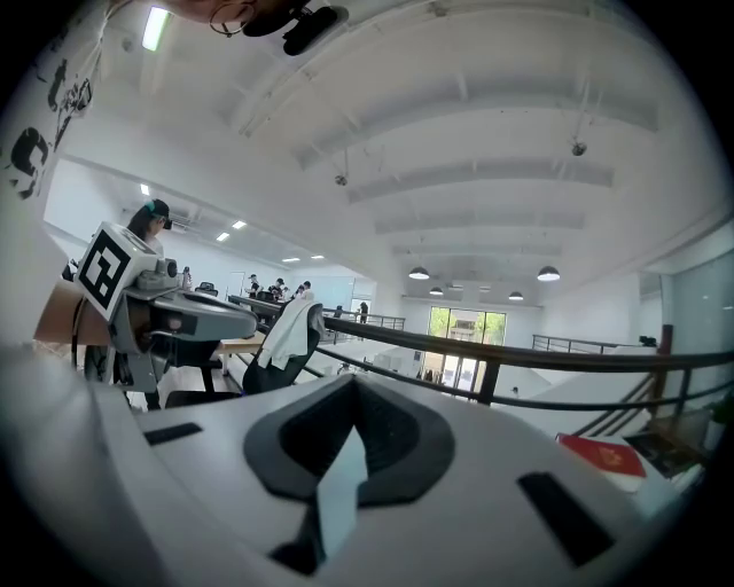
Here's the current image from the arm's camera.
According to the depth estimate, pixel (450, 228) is 4.1m from the camera.
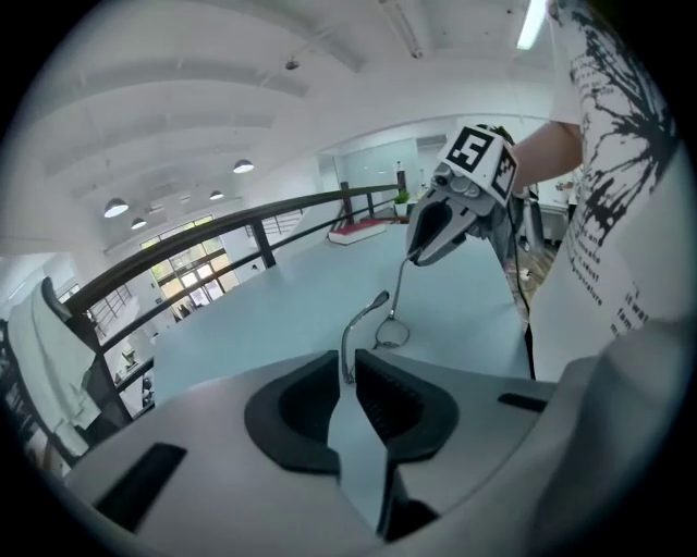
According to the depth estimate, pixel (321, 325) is 0.3m from the camera.
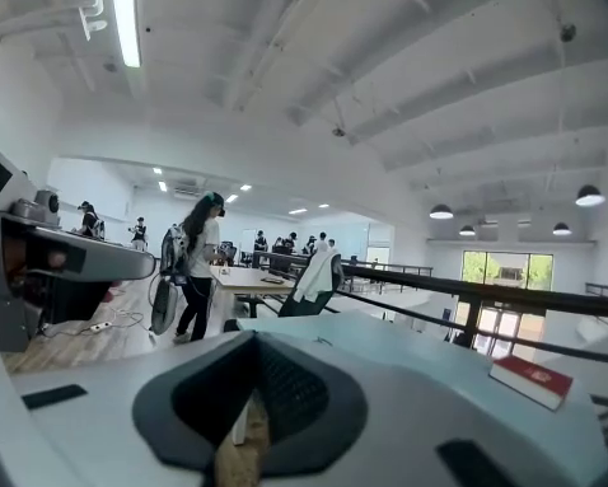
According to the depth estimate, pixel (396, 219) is 5.6m from the camera.
